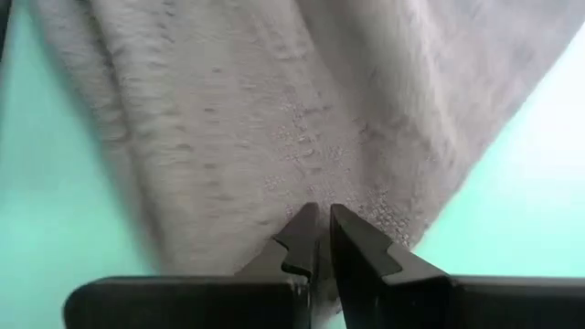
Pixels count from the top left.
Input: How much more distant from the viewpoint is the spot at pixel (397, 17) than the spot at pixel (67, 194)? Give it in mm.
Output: ~22 millimetres
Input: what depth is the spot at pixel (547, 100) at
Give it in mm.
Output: ~157 millimetres
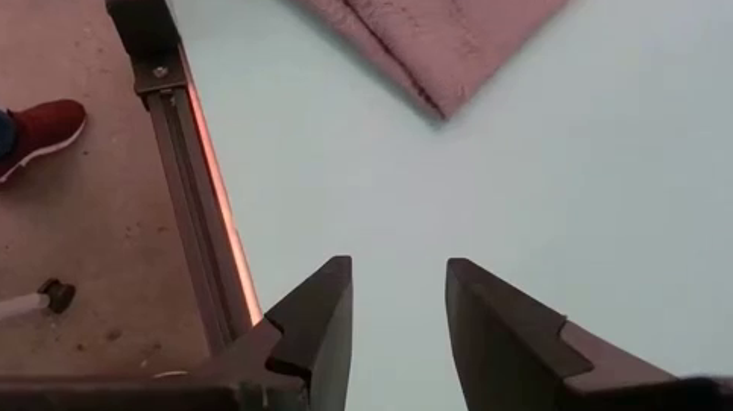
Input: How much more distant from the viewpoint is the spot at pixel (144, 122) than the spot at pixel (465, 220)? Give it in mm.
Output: ~760 millimetres
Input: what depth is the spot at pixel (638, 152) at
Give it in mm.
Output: ~308 millimetres
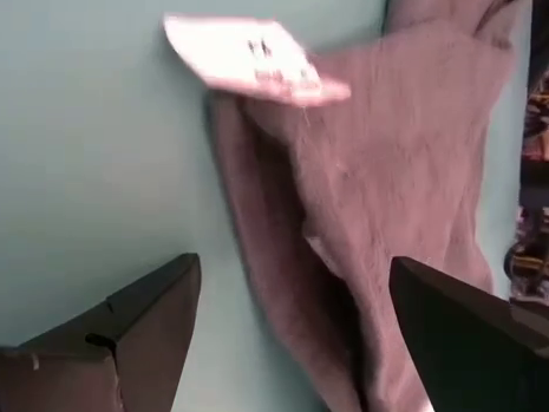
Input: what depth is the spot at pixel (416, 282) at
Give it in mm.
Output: ~91 millimetres
